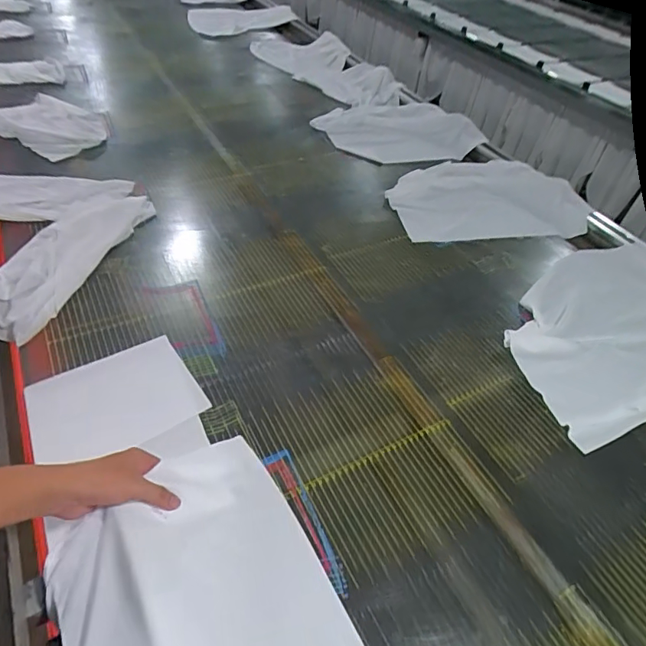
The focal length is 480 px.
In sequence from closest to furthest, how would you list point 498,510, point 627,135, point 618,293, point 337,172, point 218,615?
point 218,615 → point 498,510 → point 618,293 → point 337,172 → point 627,135

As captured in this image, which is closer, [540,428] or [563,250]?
[540,428]

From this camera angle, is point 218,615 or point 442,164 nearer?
point 218,615

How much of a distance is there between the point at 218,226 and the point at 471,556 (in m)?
0.85

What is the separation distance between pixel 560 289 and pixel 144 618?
2.911 ft

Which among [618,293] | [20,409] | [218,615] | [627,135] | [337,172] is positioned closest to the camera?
[218,615]

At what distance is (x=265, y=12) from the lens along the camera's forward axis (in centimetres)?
249.5

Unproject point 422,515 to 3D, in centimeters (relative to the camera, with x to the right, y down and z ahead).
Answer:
(12.9, 25.1, 62.9)

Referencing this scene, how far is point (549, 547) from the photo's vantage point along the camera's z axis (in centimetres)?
61.6

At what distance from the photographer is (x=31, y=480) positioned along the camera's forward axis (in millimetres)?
463

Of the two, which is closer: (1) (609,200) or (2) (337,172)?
(2) (337,172)

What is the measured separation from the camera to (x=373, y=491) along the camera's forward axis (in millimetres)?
649

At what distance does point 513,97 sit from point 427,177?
4.020ft

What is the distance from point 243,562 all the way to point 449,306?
57.6cm

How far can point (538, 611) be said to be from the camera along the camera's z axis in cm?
55.9

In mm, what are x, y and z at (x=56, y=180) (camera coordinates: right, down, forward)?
(-646, -346, 1167)

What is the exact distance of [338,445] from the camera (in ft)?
2.29

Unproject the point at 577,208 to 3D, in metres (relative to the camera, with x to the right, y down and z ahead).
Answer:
(0.613, -0.276, 1.161)

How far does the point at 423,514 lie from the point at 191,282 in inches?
22.88

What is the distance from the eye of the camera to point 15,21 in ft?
6.93

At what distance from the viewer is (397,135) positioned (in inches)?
58.21

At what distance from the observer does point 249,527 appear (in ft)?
1.94

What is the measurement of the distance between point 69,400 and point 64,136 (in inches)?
38.08
